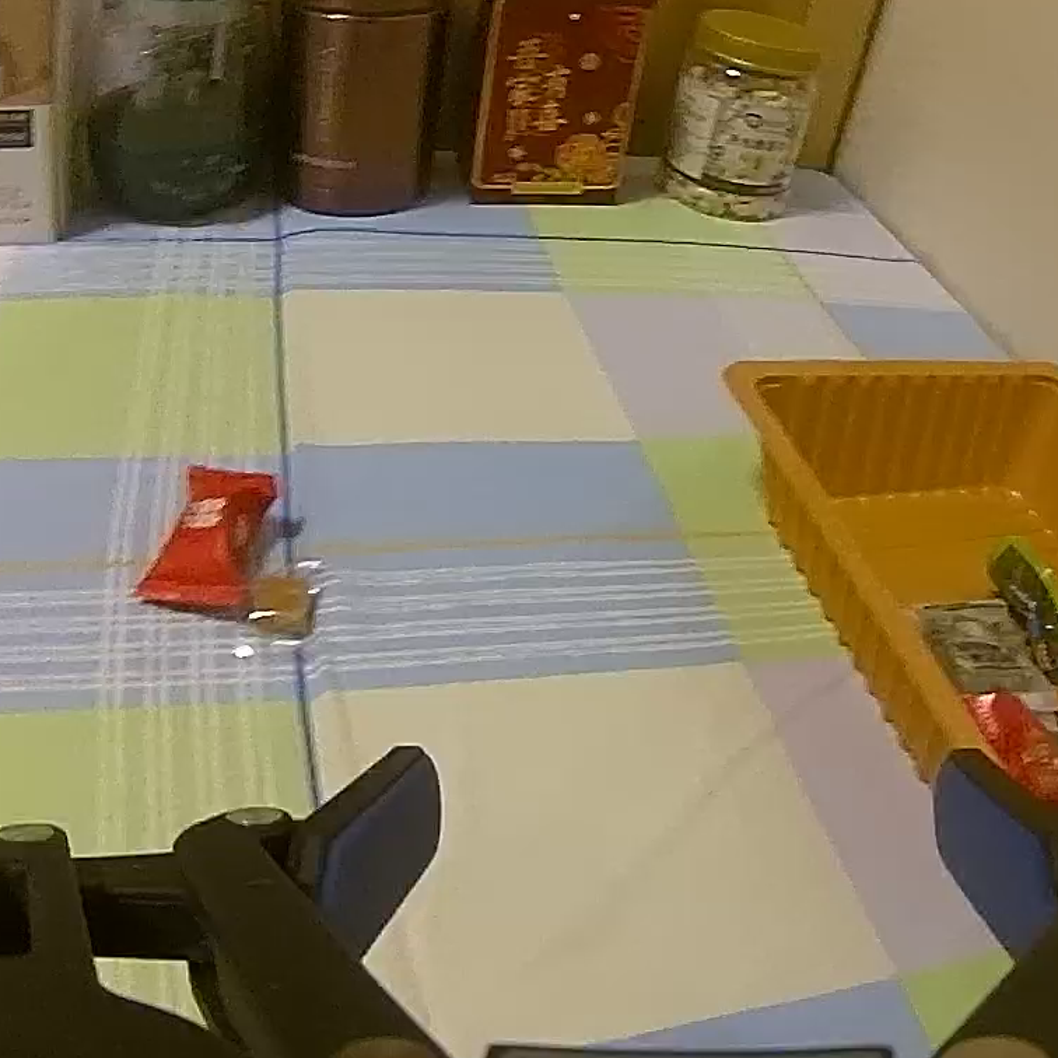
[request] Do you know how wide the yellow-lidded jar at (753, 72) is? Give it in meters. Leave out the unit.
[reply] 0.094
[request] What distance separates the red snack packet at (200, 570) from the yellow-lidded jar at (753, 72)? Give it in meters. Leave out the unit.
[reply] 0.505
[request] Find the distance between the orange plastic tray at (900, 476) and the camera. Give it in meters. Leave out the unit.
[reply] 0.521
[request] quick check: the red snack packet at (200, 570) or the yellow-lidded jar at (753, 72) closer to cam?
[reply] red snack packet
